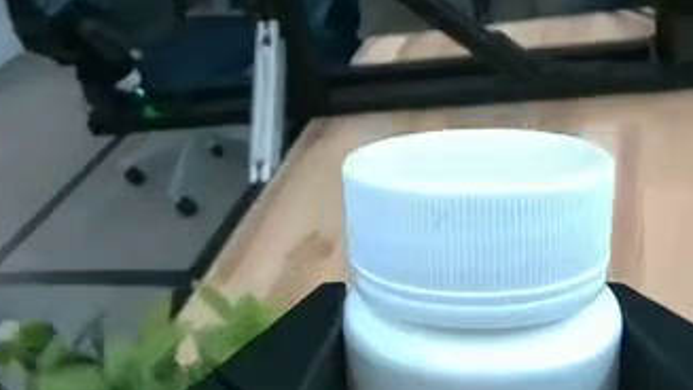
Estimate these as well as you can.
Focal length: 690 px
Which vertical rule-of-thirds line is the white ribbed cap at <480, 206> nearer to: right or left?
right
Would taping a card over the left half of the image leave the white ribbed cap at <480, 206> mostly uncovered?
yes
